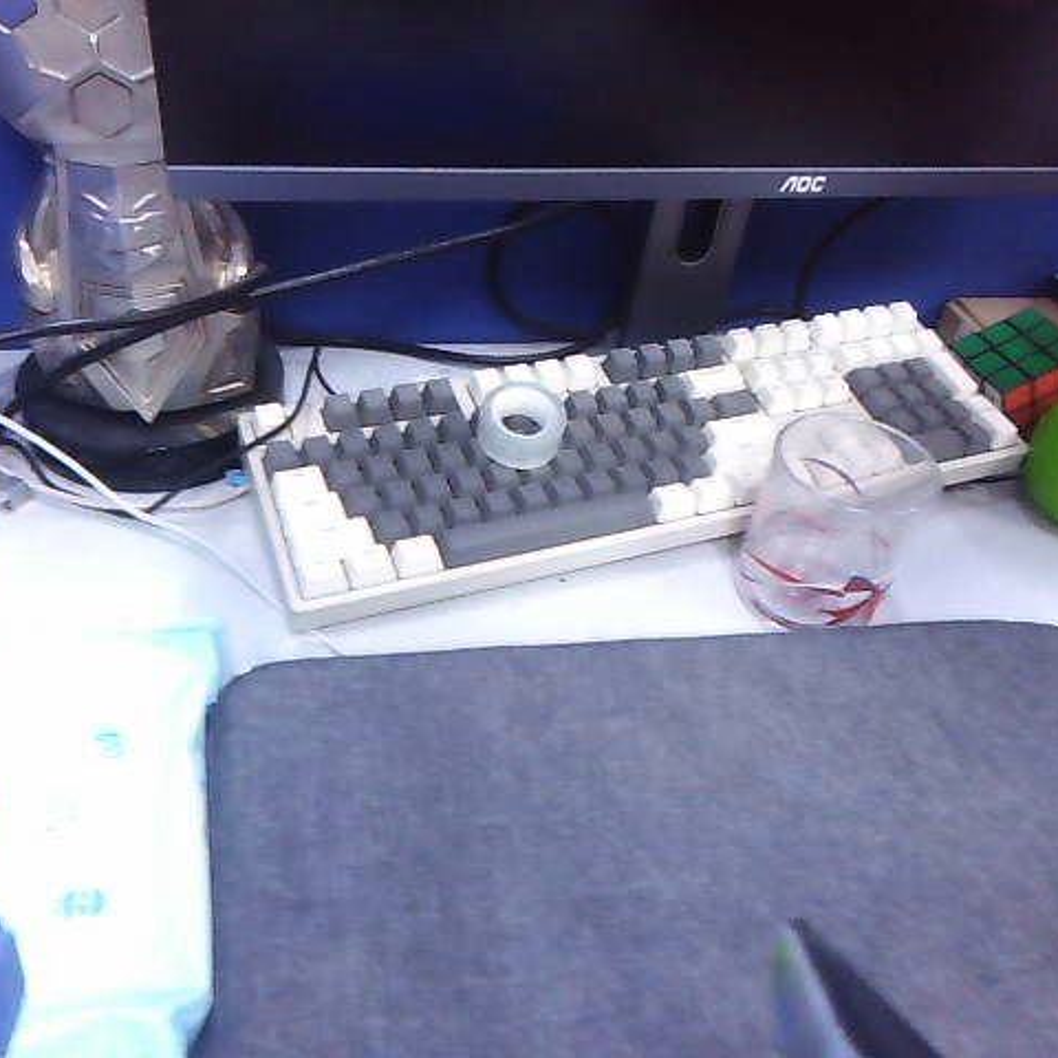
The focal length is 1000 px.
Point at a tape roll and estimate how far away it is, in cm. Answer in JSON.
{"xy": [521, 413], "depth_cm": 53.8}
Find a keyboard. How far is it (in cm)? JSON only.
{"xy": [389, 512], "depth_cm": 50.0}
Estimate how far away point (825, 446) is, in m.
0.504
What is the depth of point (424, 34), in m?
0.419
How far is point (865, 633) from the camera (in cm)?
48.0
